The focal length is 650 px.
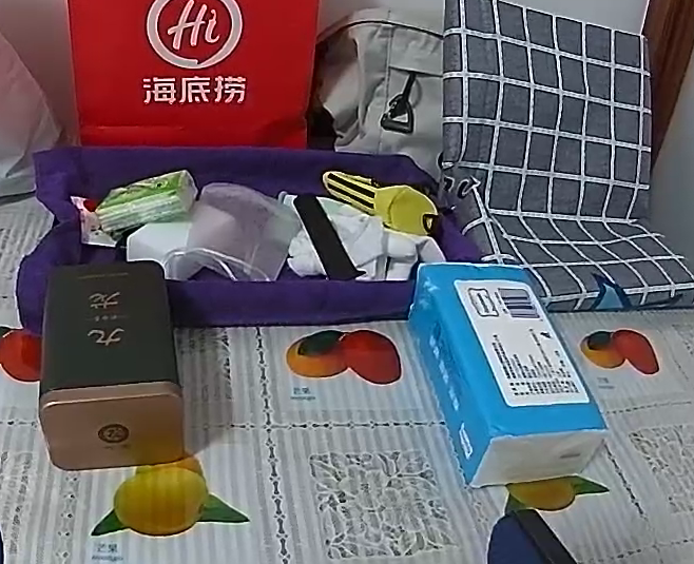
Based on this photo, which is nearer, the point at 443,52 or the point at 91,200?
the point at 91,200

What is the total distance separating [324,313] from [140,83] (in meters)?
0.286

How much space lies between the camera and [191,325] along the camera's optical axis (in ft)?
1.509

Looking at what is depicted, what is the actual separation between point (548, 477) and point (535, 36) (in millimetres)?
430

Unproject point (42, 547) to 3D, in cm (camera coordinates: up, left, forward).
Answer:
(-14.5, 16.3, 30.5)

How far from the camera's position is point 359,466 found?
0.397 metres

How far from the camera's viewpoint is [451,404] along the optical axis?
41.5 cm

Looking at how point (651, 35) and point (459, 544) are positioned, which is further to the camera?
point (651, 35)

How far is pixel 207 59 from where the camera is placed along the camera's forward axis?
0.567 m

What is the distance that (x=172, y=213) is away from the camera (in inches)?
19.64

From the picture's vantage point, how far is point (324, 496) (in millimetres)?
373

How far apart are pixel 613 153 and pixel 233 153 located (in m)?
0.405

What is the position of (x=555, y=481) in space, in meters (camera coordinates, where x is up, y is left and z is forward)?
(-0.131, -0.146, 0.413)

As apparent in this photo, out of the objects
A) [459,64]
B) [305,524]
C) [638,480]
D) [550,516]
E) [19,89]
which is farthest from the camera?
[459,64]

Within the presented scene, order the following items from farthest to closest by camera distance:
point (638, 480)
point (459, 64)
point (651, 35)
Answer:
point (651, 35), point (459, 64), point (638, 480)

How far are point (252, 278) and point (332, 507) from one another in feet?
0.642

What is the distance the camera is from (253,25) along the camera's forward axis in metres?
0.558

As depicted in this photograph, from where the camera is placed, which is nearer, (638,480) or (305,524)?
(305,524)

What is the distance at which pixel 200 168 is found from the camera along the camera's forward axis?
1.981 feet

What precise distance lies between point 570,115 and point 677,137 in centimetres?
28.8

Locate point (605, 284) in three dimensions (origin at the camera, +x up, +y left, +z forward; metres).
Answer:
(0.002, -0.236, 0.557)

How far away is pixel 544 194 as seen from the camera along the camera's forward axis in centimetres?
64.6

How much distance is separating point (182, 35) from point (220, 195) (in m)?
0.157
